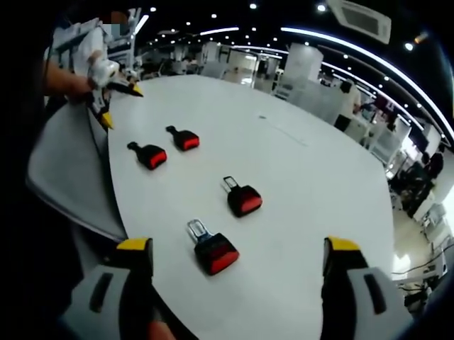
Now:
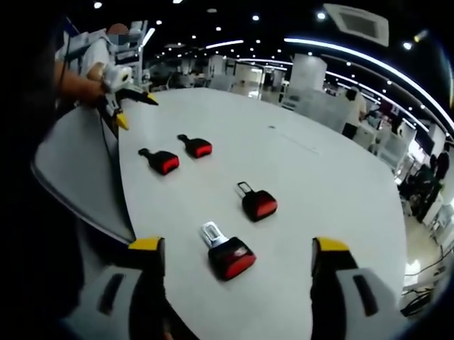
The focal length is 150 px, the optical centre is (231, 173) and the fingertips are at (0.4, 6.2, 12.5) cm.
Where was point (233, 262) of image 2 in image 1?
[218, 258]
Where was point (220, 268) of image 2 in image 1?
[205, 263]
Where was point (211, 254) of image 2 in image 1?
[197, 250]
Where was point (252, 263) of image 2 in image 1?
[236, 259]
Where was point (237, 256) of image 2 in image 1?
[222, 252]
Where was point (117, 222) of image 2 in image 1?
[108, 220]
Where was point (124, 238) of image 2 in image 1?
[115, 235]
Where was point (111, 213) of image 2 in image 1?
[103, 211]
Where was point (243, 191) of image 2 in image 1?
[229, 186]
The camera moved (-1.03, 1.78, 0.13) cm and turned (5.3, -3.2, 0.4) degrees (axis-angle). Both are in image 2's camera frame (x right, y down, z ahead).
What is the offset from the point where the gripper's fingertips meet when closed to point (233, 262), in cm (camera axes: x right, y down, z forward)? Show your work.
Same point in image 1: (218, 258)
Lens distortion: noticeable, but triangulation still works here
With the camera's turn undone = (218, 258) rotated by (-5.3, 3.2, -0.4) degrees = (227, 277)
Disparity in y = 277 - 262 = 15 px
Pixels from centre = 277 - 173 = 104 px
Depth = (focal length * move down - pixels from centre * move ahead) / disparity = (150 * 1.78 - 104 * 0.13) / 15 = (267 - 13.52) / 15 = 253.48 / 15 = 16.9 cm
Right of the camera: about 0.3 cm
Down from the camera: about 11.4 cm
From the fingertips = (right, down, depth) - fingertips = (0.3, 11.4, 16.9) - (0.4, 6.2, 12.5) = (-0.1, 5.2, 4.4) cm
Would closing now pinch that exact spot? no
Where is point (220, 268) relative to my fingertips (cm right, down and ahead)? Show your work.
Same point in image 1: (205, 263)
Lens distortion: too large to triangulate
Estimated depth: about 15.9 cm
Right of the camera: about -1.4 cm
Down from the camera: about 11.7 cm
From the fingertips = (right, down, depth) - fingertips = (-1.4, 11.7, 15.9) - (0.4, 6.2, 12.5) = (-1.8, 5.5, 3.4) cm
Would closing now pinch that exact spot? no
